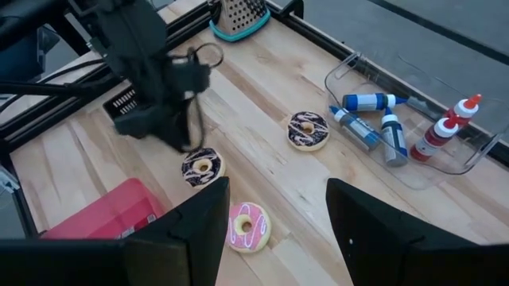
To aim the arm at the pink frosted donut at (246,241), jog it 0.024 m to the left and 0.236 m down.
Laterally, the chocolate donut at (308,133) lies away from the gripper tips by 0.091 m to the right.
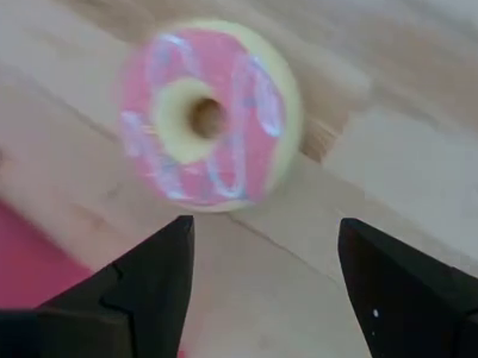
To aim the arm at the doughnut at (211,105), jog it 0.019 m to the left and 0.022 m up.
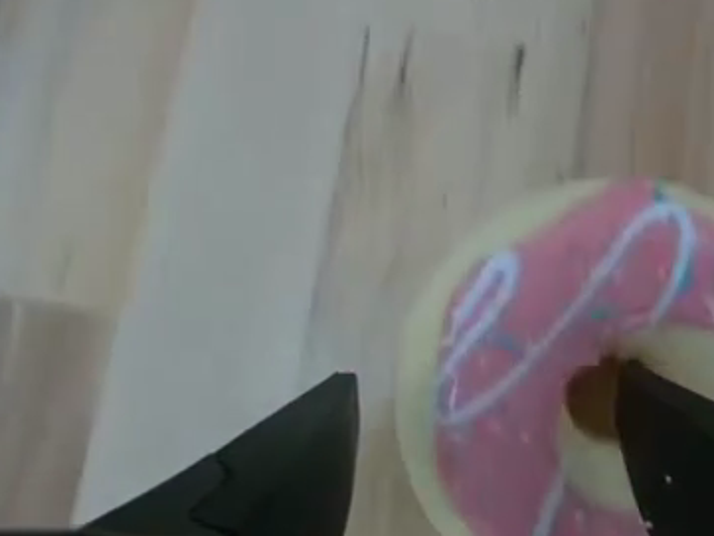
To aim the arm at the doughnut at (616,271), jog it 0.021 m to the right and 0.020 m up.
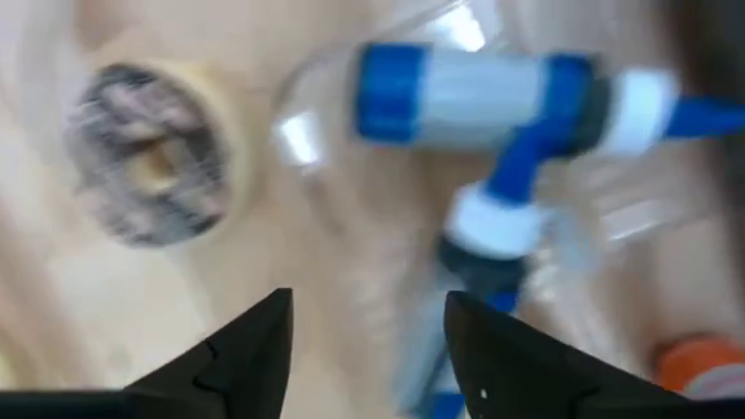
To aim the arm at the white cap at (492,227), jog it 0.041 m to the right and 0.011 m up.
